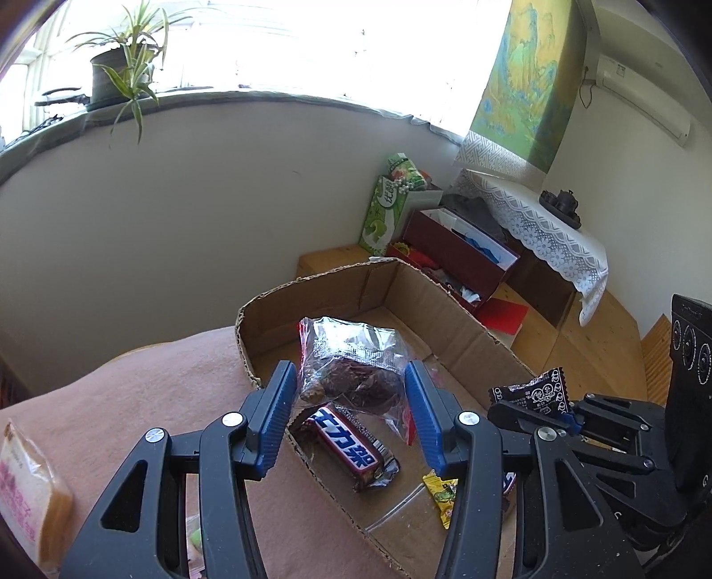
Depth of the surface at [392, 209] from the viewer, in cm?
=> About 74.4 centimetres
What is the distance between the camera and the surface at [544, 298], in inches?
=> About 44.7 inches
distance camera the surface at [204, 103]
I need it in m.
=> About 0.348 metres
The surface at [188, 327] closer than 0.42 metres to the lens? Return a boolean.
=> False
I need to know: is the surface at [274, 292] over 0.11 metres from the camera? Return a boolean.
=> True
